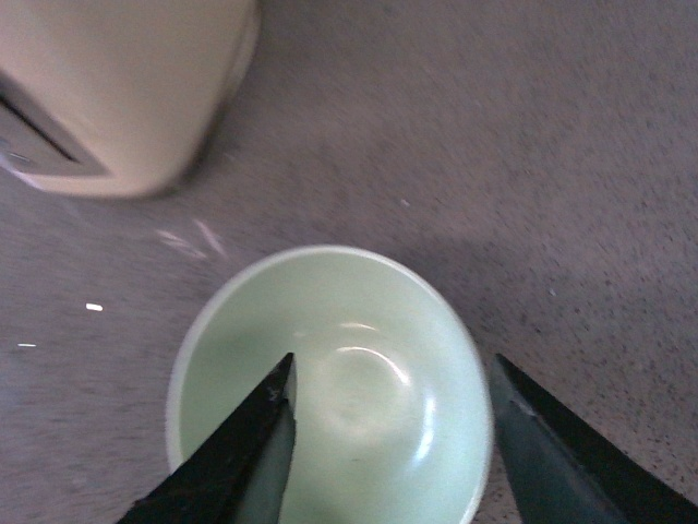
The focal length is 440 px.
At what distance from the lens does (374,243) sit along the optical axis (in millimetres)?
279

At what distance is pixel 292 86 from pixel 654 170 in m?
0.270

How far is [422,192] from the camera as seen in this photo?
0.290m

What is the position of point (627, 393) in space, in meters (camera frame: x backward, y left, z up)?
(-0.212, -0.137, -0.062)

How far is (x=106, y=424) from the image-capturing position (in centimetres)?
26.0

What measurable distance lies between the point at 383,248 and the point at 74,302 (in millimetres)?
221

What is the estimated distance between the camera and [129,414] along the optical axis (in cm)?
26.0

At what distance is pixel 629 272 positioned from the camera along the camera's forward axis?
0.239 metres

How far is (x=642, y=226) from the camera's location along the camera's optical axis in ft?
0.817

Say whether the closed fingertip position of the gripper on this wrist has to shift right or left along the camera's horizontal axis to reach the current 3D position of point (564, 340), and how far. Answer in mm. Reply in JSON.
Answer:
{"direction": "right", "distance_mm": 106}

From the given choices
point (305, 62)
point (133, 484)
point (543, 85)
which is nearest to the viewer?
point (133, 484)

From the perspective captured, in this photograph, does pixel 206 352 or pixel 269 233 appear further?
pixel 269 233

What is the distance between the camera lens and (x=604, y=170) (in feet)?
0.887

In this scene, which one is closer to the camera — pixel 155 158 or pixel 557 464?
pixel 557 464

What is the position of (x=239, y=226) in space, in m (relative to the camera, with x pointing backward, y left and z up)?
(-0.307, 0.078, 0.029)

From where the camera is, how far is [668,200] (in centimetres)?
25.3

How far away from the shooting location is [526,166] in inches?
11.14

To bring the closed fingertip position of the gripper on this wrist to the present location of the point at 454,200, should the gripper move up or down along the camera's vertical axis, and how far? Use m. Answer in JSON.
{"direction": "up", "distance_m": 0.066}

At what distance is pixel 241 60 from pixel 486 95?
213mm

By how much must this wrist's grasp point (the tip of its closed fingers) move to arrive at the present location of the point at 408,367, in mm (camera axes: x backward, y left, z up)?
(-118, -22, -28)

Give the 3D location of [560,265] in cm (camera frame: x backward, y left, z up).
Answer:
(-24.8, -12.1, 0.1)

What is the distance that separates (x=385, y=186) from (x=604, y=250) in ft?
0.458

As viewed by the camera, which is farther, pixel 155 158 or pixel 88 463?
pixel 155 158

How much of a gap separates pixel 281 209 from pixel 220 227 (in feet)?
0.151

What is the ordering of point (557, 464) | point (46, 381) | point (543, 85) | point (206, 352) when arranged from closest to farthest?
1. point (557, 464)
2. point (206, 352)
3. point (46, 381)
4. point (543, 85)

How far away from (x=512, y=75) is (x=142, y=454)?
1.163 feet

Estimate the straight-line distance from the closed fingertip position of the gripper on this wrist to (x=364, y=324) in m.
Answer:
0.119
